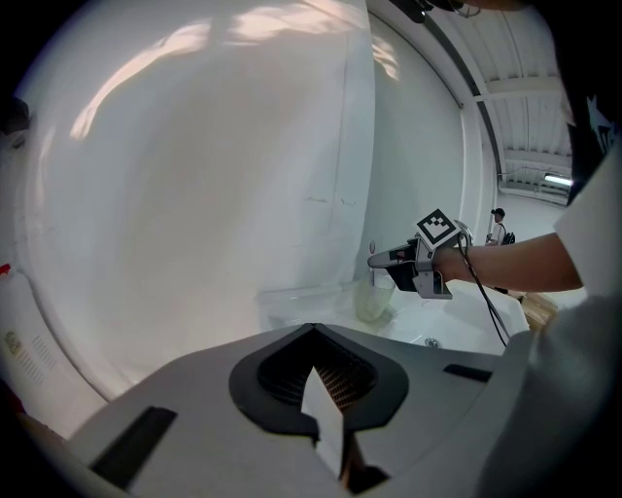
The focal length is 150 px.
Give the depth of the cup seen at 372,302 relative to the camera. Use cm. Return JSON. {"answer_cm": 29.2}
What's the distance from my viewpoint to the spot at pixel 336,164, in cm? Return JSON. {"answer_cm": 28.0}
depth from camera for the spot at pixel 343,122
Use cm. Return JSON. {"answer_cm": 25.9}
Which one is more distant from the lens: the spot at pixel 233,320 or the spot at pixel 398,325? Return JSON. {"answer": "spot at pixel 398,325"}
